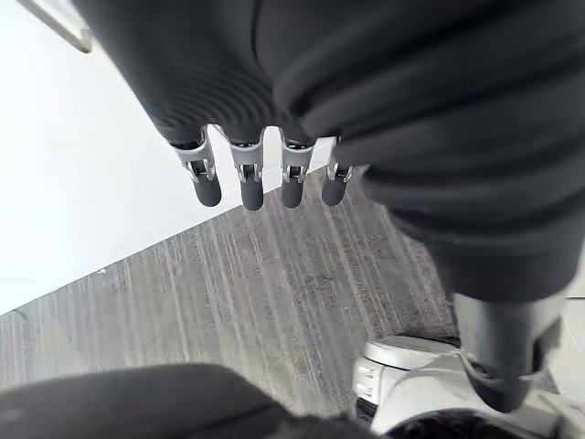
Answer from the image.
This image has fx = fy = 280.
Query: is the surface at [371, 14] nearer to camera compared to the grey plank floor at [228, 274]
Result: Yes.
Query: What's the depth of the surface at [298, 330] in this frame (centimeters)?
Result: It's 63.2 centimetres away.
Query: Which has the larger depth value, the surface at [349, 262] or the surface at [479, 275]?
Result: Farther: the surface at [349, 262]
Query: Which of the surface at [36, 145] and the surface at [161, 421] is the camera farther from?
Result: The surface at [36, 145] is further.
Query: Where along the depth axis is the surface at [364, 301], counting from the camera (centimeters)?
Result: Approximately 60.3 centimetres.
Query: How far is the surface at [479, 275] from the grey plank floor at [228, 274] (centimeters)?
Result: Roughly 66.9 centimetres in a straight line.
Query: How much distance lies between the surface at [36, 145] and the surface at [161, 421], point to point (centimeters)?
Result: approx 47.3 centimetres
